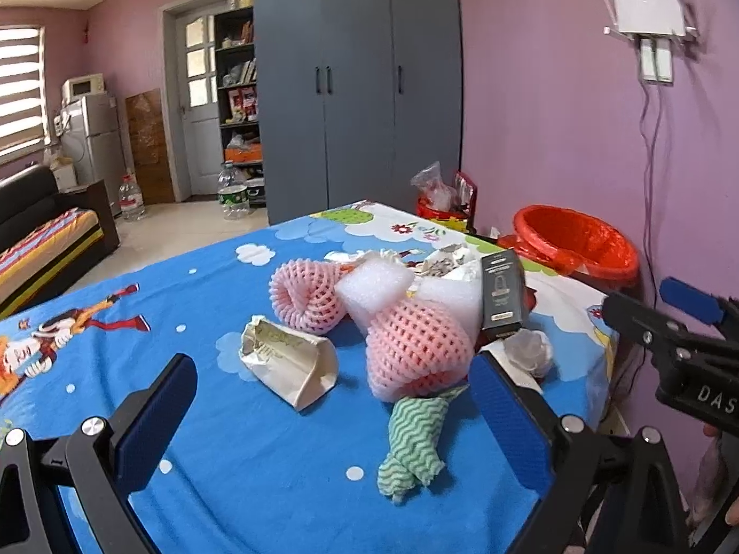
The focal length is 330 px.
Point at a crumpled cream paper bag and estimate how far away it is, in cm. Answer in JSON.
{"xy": [289, 361], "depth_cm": 28.5}
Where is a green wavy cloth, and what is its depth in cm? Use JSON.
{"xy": [412, 446], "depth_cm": 19.4}
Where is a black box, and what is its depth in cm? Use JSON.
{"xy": [503, 294], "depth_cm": 27.6}
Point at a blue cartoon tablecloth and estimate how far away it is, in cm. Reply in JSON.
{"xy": [228, 420], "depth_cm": 25.0}
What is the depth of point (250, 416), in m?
0.255
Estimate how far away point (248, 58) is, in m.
2.223
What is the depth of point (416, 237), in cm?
56.2
